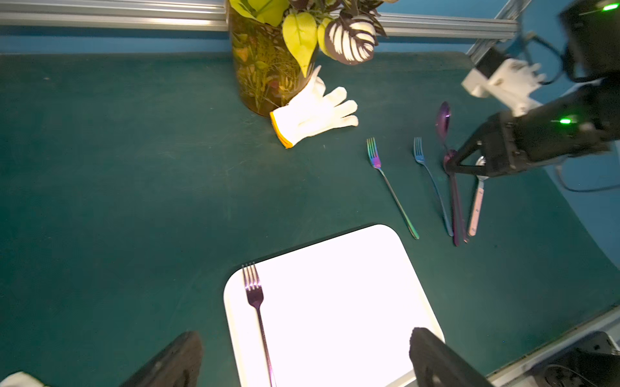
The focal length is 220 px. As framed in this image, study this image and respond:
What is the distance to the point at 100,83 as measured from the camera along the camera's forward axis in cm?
38.4

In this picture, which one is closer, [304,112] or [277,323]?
[277,323]

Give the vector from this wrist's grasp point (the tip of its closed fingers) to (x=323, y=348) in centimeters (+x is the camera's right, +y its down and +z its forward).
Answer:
(2.6, 14.0, 22.0)

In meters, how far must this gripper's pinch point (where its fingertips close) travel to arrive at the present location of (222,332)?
0.26

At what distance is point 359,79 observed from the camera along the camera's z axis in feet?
1.70

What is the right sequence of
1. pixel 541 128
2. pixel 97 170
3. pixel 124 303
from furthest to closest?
pixel 97 170 > pixel 124 303 > pixel 541 128

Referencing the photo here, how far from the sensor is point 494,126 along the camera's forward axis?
251 mm

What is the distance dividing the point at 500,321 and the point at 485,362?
0.08 m

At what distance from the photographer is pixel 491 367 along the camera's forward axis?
0.35 meters

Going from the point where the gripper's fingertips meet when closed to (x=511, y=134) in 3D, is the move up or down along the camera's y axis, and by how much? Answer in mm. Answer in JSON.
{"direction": "up", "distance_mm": 127}

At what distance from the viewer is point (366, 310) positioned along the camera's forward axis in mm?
344

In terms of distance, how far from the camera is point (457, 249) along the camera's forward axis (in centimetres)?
41.7

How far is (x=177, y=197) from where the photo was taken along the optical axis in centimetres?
34.4

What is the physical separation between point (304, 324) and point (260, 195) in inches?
7.90

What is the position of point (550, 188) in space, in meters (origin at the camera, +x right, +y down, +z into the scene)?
(0.596, -0.046, 0.529)

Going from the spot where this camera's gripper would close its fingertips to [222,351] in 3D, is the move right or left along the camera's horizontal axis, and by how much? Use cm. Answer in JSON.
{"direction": "left", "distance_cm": 11.1}

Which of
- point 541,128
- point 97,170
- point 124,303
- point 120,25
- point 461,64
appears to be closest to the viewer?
point 541,128

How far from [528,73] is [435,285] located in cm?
30.8

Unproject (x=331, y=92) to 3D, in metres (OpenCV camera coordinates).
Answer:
(0.054, -0.231, 0.463)

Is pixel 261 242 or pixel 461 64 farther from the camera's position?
pixel 461 64

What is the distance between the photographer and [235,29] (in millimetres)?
318

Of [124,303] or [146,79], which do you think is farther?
[146,79]

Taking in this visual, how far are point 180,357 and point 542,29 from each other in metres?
0.95

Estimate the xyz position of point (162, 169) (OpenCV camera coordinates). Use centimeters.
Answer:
(-23.3, -5.9, 35.4)

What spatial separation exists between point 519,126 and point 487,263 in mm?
284

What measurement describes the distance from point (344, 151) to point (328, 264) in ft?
0.70

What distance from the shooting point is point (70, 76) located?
37.7 cm
